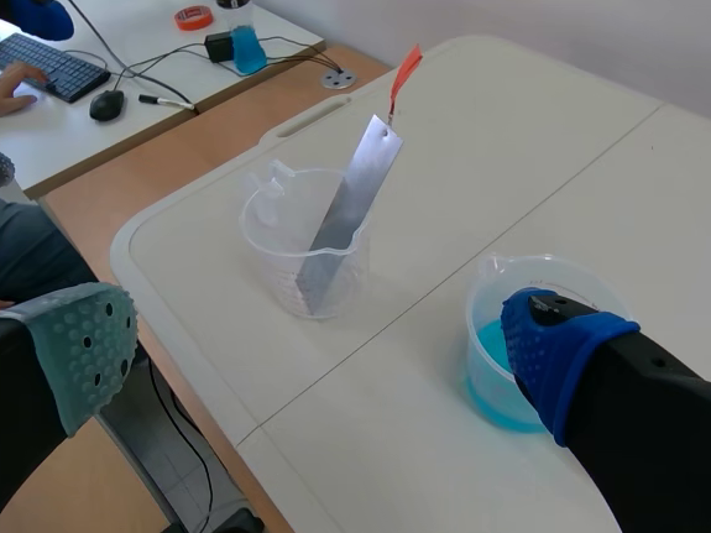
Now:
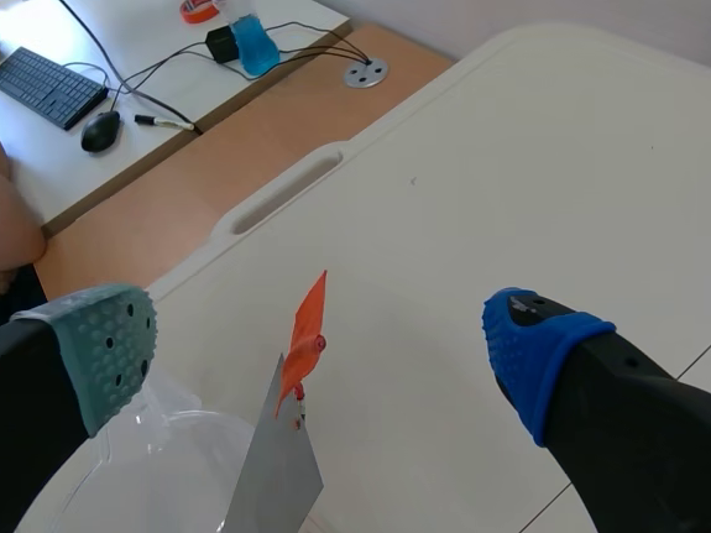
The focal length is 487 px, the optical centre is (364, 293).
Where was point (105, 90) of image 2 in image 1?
[108, 74]
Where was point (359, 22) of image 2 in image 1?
[331, 43]
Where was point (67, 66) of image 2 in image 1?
[67, 52]
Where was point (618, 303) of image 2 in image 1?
[517, 170]
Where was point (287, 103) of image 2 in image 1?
[274, 96]
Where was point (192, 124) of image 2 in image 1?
[192, 105]
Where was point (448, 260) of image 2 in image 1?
[421, 152]
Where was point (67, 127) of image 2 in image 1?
[71, 101]
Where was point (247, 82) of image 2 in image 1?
[239, 78]
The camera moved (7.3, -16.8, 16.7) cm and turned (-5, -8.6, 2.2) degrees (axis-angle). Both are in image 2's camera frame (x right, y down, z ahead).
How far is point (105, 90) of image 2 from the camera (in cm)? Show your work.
Same point in image 1: (108, 74)
Lens distortion: small
With the camera's turn undone = (108, 74) rotated by (5, 8.6, -2.2) degrees = (178, 46)
Parallax in x = 178 - 105 = 73 px
Pixels from centre = 178 - 364 = -186 px
Depth = (focal length * move right - pixels from centre * move ahead) / parallax = (487 * 7.3 - (-186) * 16.7) / 73 = (3555.1 - (-3106.2)) / 73 = 6661.3 / 73 = 91.3 cm
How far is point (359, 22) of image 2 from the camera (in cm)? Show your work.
Same point in image 1: (331, 43)
Lens distortion: small
With the camera's turn undone = (331, 43) rotated by (5, 8.6, -2.2) degrees = (394, -13)
Parallax in x = 394 - 359 = 35 px
Pixels from centre = 394 - 364 = 30 px
Depth = (focal length * move right - pixels from centre * move ahead) / parallax = (487 * 7.3 - 30 * 16.7) / 35 = (3555.1 - 501) / 35 = 3054.1 / 35 = 87.3 cm
